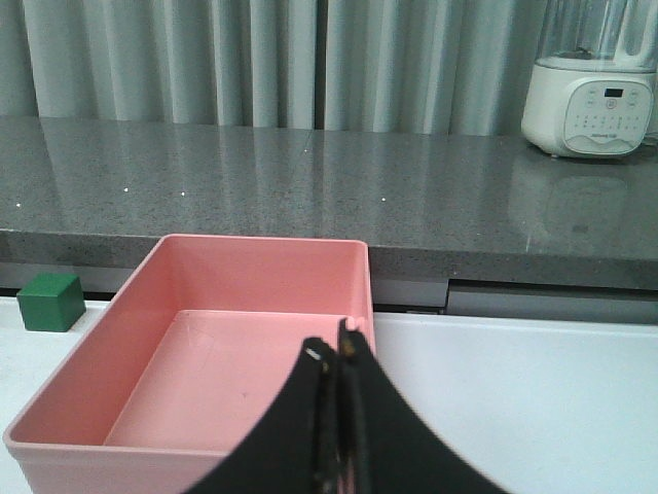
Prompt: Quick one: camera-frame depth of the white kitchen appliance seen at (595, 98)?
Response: Depth: 91.0 cm.

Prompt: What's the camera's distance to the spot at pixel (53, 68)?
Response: Depth: 118.0 cm.

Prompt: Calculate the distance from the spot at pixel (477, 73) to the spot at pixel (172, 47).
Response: I get 69.0 cm.

